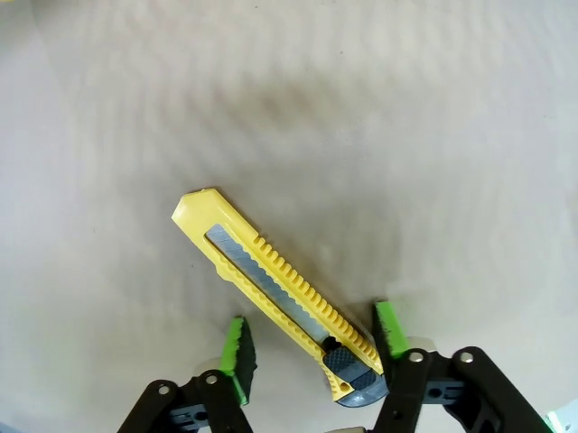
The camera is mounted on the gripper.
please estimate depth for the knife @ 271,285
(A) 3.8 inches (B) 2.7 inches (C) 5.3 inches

(C) 5.3 inches

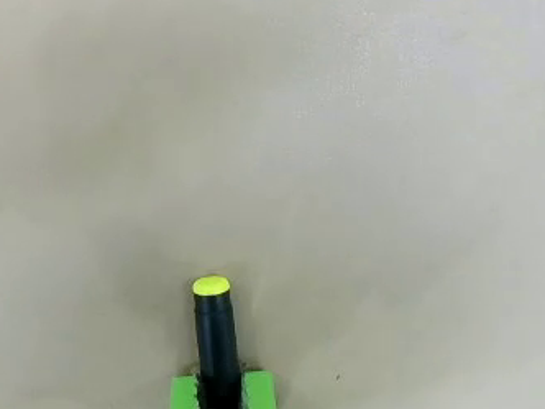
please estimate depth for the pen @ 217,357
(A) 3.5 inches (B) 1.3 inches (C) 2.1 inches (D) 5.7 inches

(D) 5.7 inches

